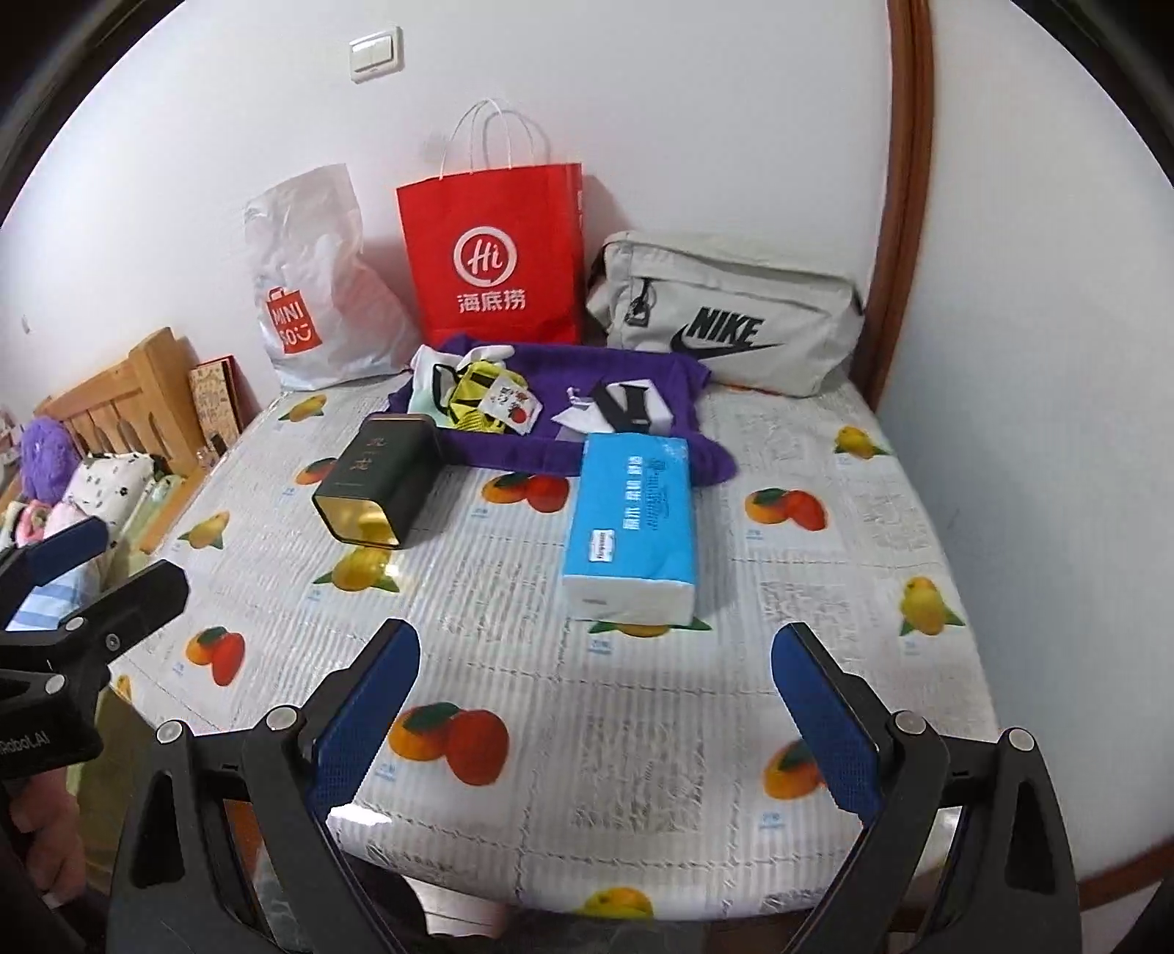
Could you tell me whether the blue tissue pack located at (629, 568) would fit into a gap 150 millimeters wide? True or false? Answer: True.
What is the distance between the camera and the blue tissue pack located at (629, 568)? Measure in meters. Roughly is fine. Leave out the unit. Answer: 0.29
